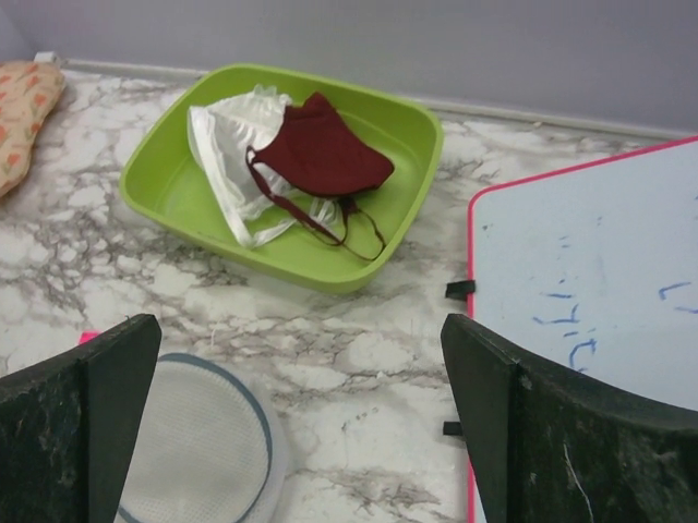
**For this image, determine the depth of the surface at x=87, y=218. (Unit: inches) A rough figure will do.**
25

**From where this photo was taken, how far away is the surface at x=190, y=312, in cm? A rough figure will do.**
55

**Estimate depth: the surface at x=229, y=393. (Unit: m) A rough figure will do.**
0.39

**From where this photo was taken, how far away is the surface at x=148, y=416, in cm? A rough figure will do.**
39

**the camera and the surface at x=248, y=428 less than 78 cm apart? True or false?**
true

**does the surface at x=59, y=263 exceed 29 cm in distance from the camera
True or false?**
true

